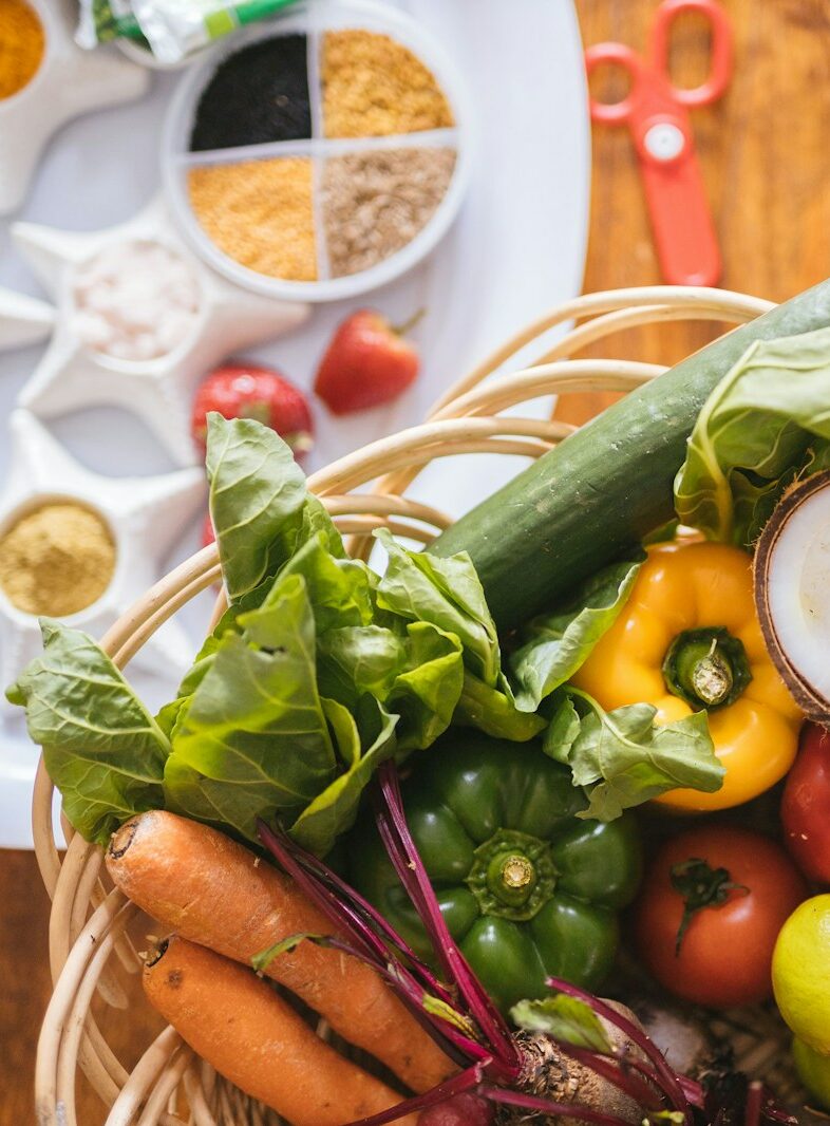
far object the star-shaped white dish at pixel x=142, y=377 vs the yellow bell pepper at pixel x=699, y=667 = star-shaped white dish
width across the red tomato at pixel x=722, y=924 (mm) = 57
distance from camera to the green bell pepper at pixel x=507, y=866 (mm) = 557
the star-shaped white dish at pixel x=142, y=377 - width (mm) = 90
the green bell pepper at pixel x=507, y=866 span across (mm) = 85
measured depth of the red tomato at pixel x=722, y=924 (mm) = 567
sensor-to-carrot at pixel x=263, y=919 distance (mm) = 546
